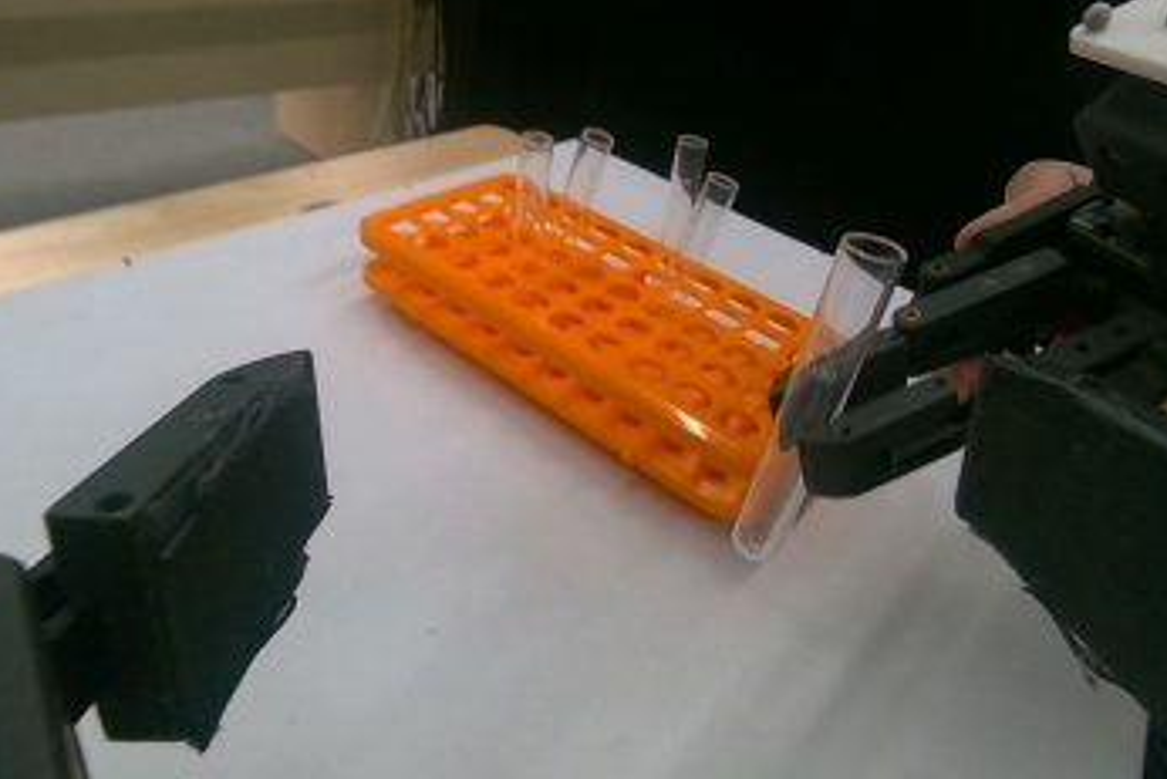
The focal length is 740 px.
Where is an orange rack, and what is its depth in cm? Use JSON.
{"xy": [652, 362], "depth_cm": 32.2}
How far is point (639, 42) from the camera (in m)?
1.273
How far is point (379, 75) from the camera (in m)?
1.812
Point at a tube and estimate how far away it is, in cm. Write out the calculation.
Location: (868, 268)
Edge pixels: (787, 386), (837, 407)
Span in pixels = √((837 - 787)² + (407 - 386)²) = 54 px
Physical span ≈ 1.3 cm
Depth = focal length × physical span / span in pixels = 740 × 1.3 / 54 = 17.8 cm
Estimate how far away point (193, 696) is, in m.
0.068
